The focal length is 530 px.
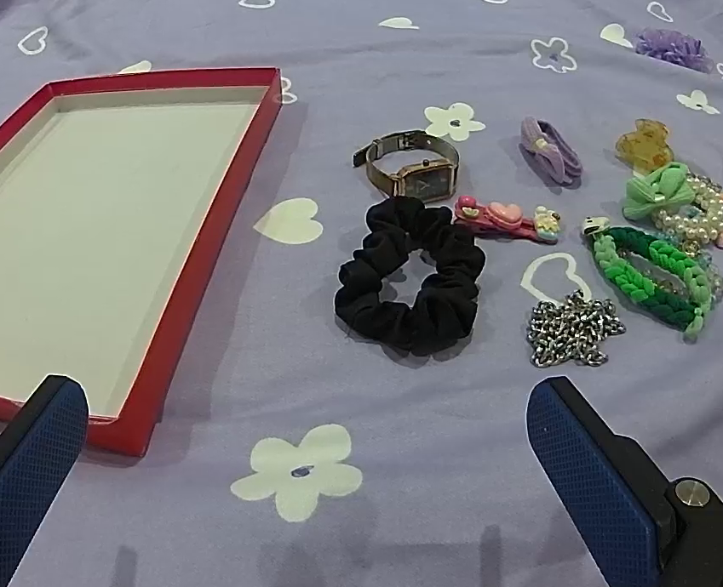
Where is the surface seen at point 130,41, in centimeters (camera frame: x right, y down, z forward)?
(-21.8, -23.7, 42.3)

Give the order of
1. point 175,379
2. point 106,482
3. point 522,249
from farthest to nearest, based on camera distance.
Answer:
point 522,249
point 175,379
point 106,482

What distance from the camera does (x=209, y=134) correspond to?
34.4 cm

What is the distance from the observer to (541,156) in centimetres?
30.4

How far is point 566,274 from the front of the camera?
0.819 feet

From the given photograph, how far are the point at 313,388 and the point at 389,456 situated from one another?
0.047 m

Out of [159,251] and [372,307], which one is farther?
[159,251]

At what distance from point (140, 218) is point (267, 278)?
0.320ft

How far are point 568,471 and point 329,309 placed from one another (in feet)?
0.503

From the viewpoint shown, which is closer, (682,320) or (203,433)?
(203,433)

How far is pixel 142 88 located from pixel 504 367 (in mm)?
339

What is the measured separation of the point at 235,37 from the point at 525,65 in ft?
0.837

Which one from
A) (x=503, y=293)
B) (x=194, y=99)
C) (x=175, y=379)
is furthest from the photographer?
(x=194, y=99)

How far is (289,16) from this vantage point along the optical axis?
0.432 m

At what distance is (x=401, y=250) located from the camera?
23.7cm

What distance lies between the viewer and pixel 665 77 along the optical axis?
1.286 feet

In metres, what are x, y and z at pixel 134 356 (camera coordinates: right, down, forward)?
(-0.100, 0.030, 0.219)

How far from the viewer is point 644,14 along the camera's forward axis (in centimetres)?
50.4

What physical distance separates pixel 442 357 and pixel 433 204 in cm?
10.9

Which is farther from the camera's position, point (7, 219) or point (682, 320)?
point (7, 219)

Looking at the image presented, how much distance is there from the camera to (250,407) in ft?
0.655

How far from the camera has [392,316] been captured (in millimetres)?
213

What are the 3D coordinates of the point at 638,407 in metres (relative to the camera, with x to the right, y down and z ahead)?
(0.105, 0.045, 0.176)
